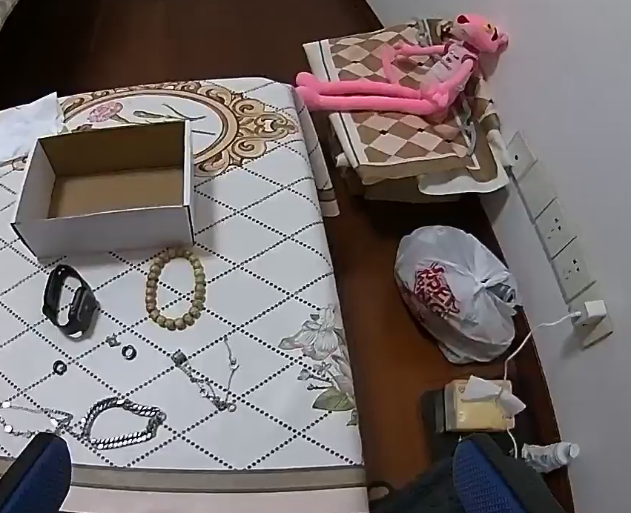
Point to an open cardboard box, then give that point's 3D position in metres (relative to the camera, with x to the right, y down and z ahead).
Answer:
(110, 192), at (-0.234, -0.079, 0.489)

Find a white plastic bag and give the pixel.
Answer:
[459,292]

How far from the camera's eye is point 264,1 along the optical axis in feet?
5.22

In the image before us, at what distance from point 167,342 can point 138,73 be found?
117.0 centimetres

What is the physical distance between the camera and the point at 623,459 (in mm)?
607

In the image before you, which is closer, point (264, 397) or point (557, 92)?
point (264, 397)

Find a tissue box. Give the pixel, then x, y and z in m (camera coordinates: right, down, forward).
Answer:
(480, 409), at (0.316, 0.277, 0.787)

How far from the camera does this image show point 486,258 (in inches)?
34.14

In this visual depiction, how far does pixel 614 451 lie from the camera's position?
0.63 meters

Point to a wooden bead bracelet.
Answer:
(177, 292)

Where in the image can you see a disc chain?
(25, 418)

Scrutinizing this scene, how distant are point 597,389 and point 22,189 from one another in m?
0.92

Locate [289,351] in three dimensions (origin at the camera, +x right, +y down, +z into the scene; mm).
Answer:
(-24, 89, 425)

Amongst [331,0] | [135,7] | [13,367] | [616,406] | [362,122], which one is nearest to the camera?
[13,367]

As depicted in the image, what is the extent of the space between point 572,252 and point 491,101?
386 millimetres

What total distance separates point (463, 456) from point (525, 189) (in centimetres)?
89.8

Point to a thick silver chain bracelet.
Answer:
[125,425]

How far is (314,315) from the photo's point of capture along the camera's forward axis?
0.45 m

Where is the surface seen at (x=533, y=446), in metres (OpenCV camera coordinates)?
(0.457, 0.369, 0.801)

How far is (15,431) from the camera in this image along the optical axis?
340mm

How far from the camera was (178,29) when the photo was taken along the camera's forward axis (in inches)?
56.48

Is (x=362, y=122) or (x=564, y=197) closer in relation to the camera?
(x=564, y=197)

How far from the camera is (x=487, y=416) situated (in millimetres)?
784
